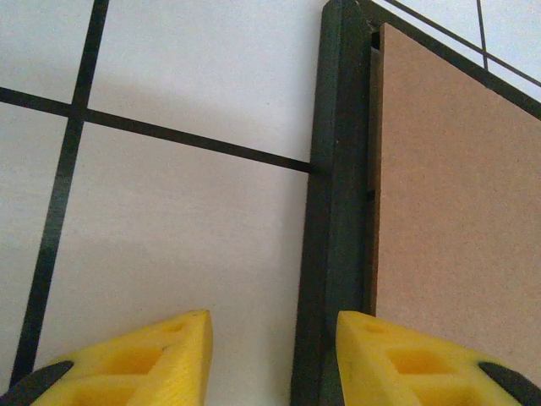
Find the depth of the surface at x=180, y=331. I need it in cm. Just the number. 7.7
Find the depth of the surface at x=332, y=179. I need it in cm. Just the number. 11.5
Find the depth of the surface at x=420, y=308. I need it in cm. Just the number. 12.7
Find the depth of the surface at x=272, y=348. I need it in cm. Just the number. 10.5
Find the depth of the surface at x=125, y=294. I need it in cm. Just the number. 8.9
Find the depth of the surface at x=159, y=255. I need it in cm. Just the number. 9.5
